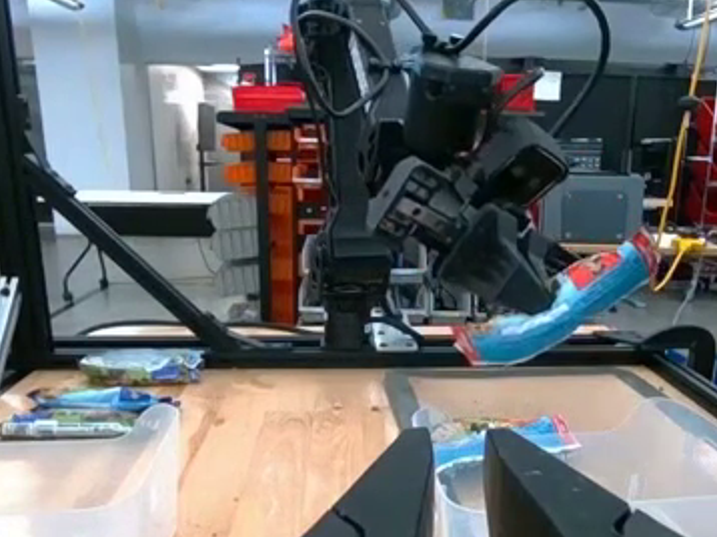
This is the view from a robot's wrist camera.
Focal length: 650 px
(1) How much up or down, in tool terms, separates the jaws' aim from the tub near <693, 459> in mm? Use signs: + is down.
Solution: 172
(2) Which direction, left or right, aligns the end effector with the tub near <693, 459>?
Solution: right
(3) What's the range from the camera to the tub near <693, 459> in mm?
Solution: 438
